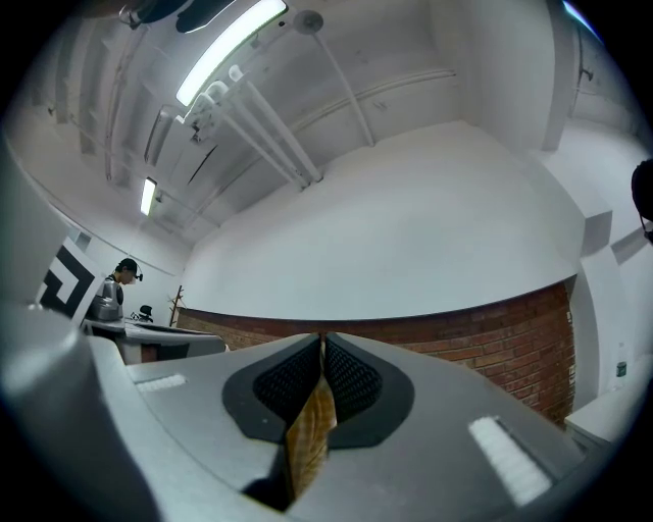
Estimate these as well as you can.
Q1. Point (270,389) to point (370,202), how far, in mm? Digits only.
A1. 1163

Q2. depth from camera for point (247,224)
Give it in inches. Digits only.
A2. 76.9

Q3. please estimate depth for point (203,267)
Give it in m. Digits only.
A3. 2.269

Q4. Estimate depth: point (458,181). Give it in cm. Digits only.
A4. 77.4

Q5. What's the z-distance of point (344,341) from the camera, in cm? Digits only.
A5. 9.7

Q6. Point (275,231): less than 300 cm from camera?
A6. Yes

